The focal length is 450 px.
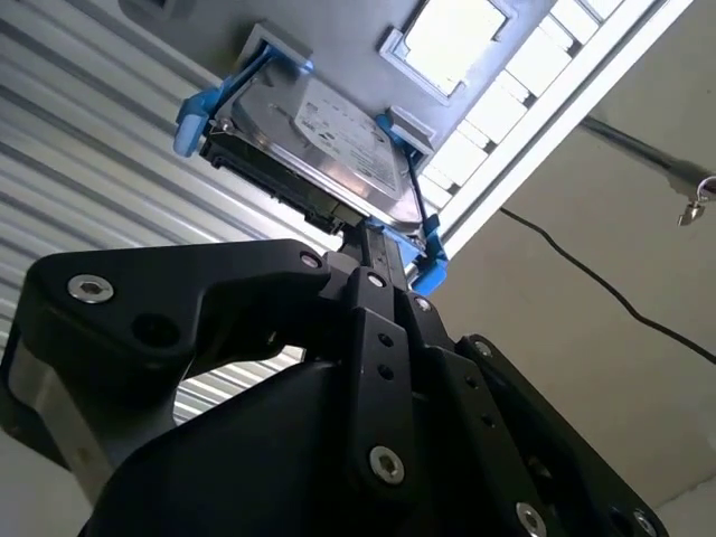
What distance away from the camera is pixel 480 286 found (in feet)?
4.529

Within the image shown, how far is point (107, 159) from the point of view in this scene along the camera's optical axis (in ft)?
1.063

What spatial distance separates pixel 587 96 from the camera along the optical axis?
302 millimetres

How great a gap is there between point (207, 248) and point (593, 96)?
305mm

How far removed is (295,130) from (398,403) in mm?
134

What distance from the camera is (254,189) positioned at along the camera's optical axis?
1.108ft

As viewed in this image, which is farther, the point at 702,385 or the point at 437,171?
the point at 702,385

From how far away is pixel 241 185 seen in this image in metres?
0.336

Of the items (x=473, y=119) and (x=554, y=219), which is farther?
(x=554, y=219)

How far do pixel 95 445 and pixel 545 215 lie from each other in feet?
4.343

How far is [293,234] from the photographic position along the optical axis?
1.181 feet

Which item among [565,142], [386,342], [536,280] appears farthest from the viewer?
[536,280]

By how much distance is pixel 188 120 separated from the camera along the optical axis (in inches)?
5.73

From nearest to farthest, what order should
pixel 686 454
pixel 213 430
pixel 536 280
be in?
pixel 213 430
pixel 536 280
pixel 686 454

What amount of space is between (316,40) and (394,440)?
0.268 meters

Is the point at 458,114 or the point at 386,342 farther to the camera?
the point at 458,114

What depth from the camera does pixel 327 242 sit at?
364 millimetres

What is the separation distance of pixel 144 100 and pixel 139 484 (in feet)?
1.010

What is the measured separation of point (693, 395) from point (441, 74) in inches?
79.19

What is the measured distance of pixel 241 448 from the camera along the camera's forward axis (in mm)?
67

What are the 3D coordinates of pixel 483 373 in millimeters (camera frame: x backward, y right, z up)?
(-110, 32, -26)

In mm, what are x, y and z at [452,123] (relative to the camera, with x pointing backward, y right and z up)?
(-306, 67, 99)

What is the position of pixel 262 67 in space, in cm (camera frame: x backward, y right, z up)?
(-22.5, -4.8, 10.1)
